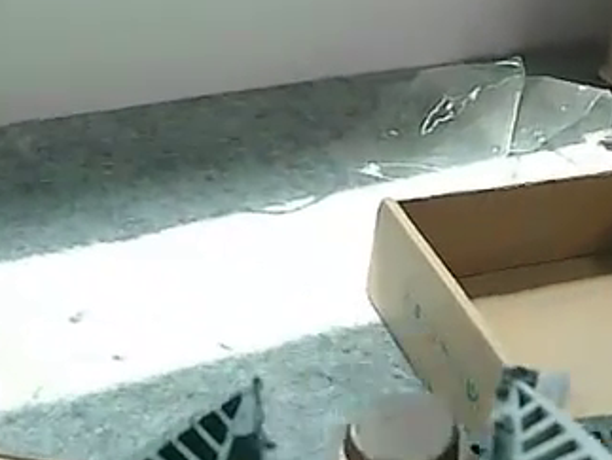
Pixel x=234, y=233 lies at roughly 0.417 m from the camera.
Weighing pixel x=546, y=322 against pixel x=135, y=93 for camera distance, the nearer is pixel x=546, y=322.
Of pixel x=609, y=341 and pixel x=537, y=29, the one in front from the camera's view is pixel x=609, y=341.
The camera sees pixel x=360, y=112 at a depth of 0.535 m.
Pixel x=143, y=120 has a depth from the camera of 0.505 m.
